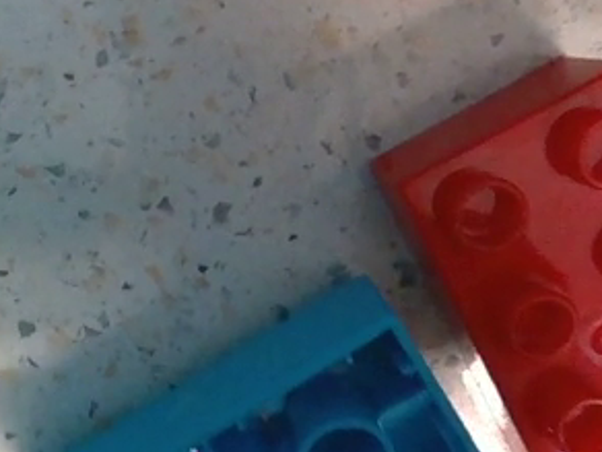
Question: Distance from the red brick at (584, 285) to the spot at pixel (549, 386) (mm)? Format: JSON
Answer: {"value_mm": 14}

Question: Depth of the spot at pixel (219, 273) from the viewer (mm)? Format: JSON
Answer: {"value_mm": 120}

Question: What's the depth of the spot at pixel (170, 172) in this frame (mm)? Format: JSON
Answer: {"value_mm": 116}

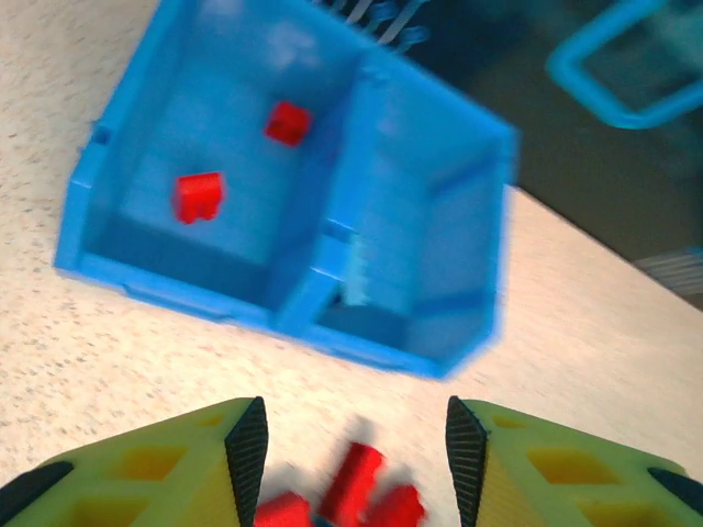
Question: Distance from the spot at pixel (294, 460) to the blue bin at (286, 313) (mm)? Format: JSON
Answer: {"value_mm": 138}

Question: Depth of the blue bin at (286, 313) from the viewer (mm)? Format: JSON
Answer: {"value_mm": 298}

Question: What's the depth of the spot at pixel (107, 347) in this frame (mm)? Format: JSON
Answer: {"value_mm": 305}

